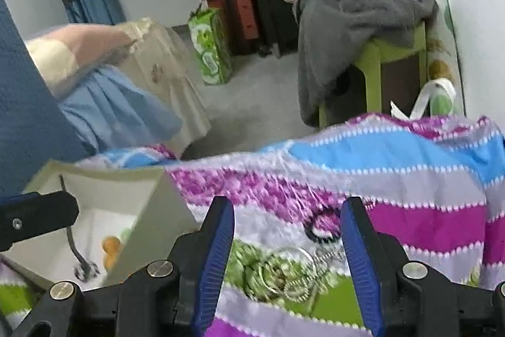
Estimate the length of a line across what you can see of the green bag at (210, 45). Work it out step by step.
Real size ≈ 37.9 cm
Endpoints: (203, 9), (218, 84)
Size in the image = √((218 − 203)² + (84 − 9)²) = 76 px
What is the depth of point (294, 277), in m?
0.351
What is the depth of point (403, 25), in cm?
70.2
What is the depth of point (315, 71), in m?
0.873
